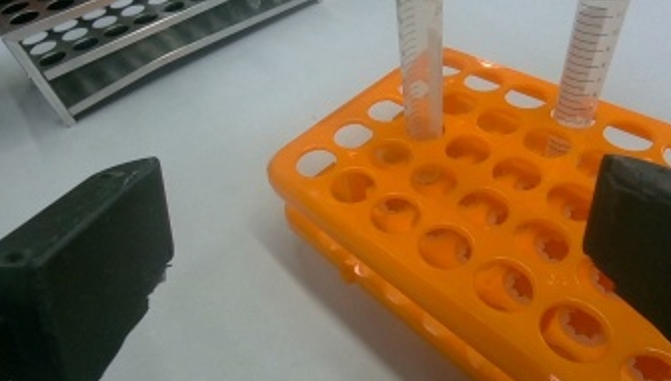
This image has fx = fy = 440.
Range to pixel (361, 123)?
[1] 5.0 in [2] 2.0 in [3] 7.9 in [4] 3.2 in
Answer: 3
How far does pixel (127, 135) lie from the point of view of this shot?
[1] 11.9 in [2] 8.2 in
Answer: 1
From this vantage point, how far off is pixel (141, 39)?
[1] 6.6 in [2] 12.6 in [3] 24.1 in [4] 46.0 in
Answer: 2
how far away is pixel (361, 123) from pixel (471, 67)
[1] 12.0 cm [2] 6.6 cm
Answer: 2
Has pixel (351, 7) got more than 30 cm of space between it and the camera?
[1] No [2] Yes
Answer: 2
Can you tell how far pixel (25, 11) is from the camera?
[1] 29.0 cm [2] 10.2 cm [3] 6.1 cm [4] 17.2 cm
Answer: 1
